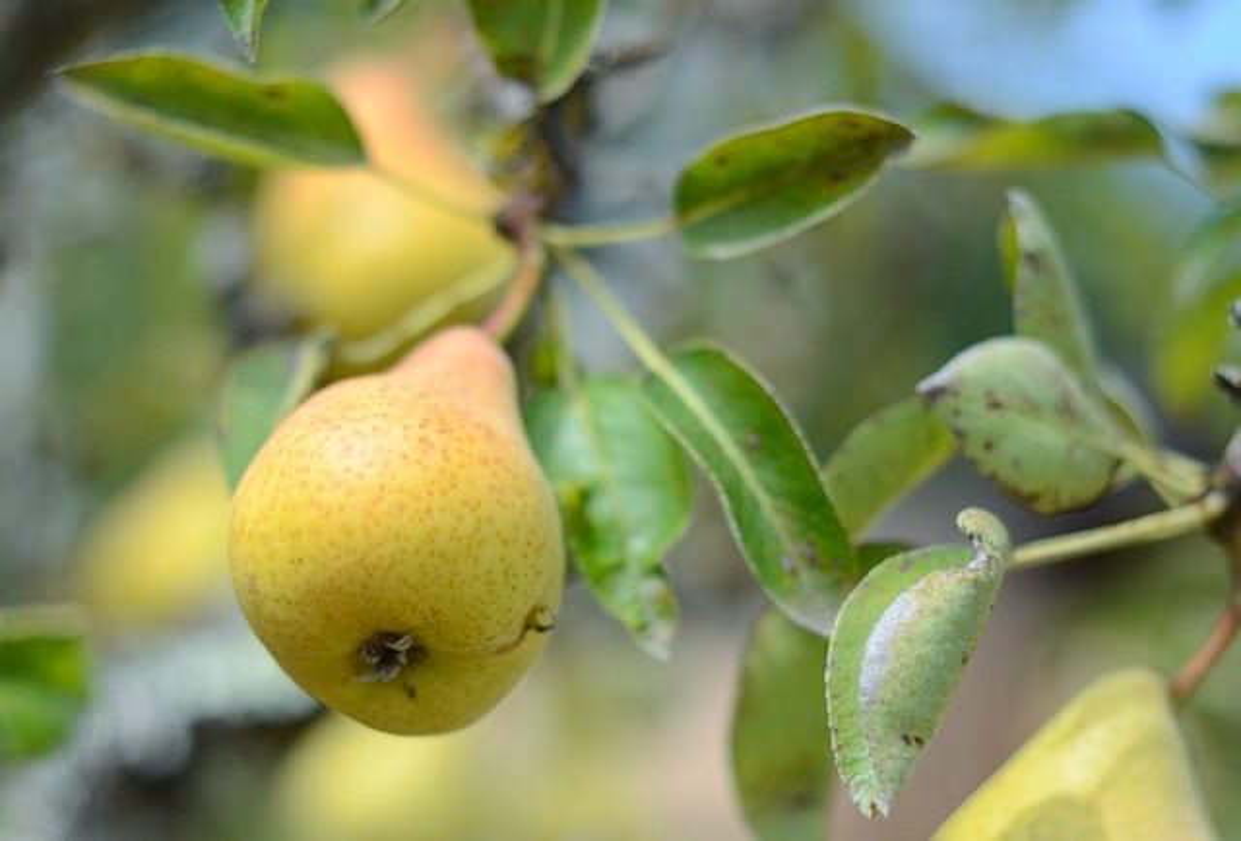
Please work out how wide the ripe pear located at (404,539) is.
About 66mm, judging by the image.
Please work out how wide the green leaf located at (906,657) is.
About 25mm, judging by the image.
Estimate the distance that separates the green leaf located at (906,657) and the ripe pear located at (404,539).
roughly 97mm
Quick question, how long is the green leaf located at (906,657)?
Roughly 56mm.
